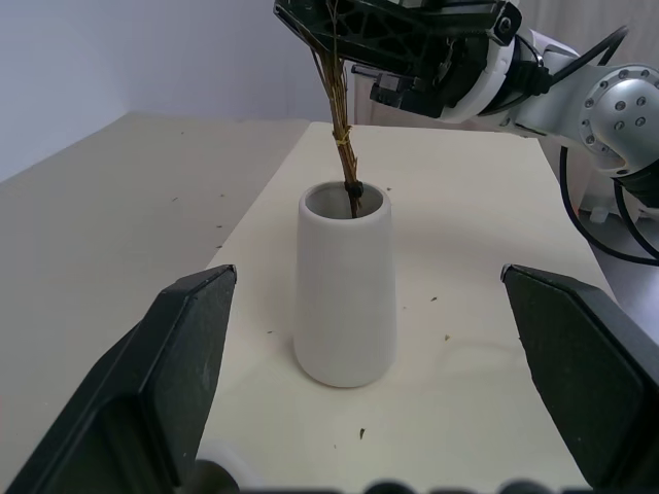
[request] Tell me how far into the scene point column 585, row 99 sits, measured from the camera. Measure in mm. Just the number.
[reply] 243
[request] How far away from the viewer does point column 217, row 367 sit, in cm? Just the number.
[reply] 8.9
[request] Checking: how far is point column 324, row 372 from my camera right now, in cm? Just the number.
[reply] 28.3
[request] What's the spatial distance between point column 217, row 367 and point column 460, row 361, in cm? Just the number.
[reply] 27.2
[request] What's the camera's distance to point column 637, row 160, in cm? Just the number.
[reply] 25.2
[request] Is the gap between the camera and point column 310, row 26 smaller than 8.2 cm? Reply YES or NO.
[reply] NO.
